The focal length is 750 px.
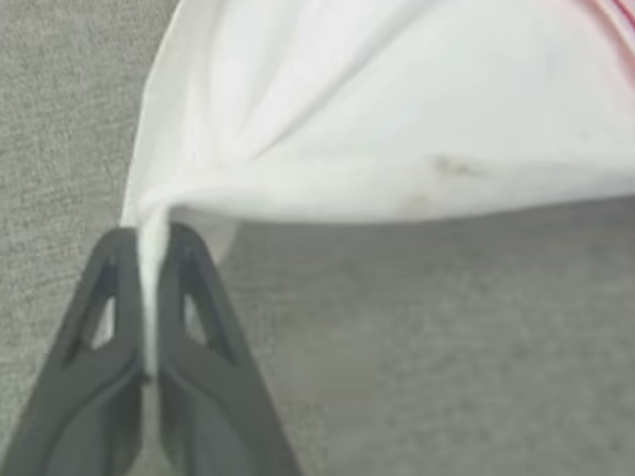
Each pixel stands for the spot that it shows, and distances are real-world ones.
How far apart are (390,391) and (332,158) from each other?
1.77 inches

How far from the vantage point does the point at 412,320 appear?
151mm

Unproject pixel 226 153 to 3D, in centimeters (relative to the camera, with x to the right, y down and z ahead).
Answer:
(-1.6, -1.5, 12.9)

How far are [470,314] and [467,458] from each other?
0.027 m

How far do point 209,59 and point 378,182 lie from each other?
41mm

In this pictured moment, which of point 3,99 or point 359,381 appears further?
point 3,99

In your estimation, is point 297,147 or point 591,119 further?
point 591,119

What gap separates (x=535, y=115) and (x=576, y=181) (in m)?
0.015

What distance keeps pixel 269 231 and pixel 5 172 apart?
61mm

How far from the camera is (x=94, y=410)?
2.76 inches

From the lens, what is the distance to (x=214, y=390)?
73 millimetres

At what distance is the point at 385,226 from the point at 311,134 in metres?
0.031

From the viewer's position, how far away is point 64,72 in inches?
6.83

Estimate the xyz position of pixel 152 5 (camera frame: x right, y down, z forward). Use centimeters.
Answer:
(-4.3, -6.1, 18.7)

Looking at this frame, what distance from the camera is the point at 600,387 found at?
0.491 feet

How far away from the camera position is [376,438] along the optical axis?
140 mm

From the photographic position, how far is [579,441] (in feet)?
0.475

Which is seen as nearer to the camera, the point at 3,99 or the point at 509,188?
the point at 509,188

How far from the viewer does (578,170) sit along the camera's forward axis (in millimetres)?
149

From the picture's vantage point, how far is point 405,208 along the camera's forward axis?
0.139 metres

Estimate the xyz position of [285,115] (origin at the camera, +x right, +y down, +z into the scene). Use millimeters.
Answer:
(-6, -22, 136)
